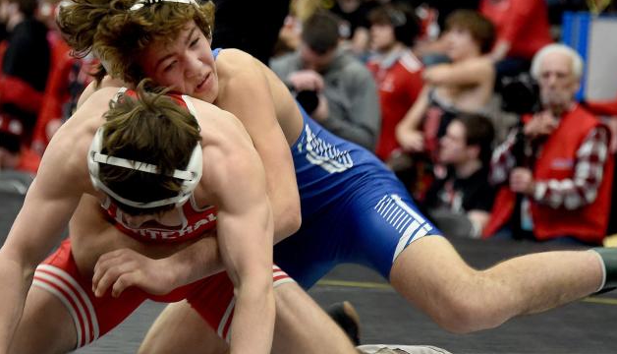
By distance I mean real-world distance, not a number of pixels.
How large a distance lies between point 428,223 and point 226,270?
4.90 ft

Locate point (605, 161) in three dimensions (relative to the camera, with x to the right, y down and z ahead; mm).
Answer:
(1401, -72, 14289)

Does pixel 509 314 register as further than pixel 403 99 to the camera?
No

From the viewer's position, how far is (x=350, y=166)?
7.76 m

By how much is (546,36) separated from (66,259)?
39.2ft

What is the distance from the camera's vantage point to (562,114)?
1459 centimetres

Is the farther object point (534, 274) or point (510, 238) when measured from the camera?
point (510, 238)

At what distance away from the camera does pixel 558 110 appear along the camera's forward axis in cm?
1458

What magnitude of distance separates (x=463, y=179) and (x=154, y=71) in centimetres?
958

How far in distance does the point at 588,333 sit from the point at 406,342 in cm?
114

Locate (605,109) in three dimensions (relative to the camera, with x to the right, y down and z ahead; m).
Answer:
(1.55, -0.35, 15.85)

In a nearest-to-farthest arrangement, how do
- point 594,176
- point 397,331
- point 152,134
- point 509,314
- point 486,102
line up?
point 152,134
point 509,314
point 397,331
point 594,176
point 486,102

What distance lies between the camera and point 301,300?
6.36 metres

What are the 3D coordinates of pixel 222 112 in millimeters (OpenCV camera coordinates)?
(-174, -130, 6138)

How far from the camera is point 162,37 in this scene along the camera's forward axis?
6.34 meters

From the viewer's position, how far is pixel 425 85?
17149 millimetres

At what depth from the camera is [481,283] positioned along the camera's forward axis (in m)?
7.23

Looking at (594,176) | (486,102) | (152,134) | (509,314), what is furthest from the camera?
(486,102)

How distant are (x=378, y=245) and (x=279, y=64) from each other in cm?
844

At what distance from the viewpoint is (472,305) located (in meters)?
7.16

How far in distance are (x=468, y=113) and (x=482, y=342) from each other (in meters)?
6.82

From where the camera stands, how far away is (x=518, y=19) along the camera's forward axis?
1804 centimetres

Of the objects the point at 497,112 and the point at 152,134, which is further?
the point at 497,112
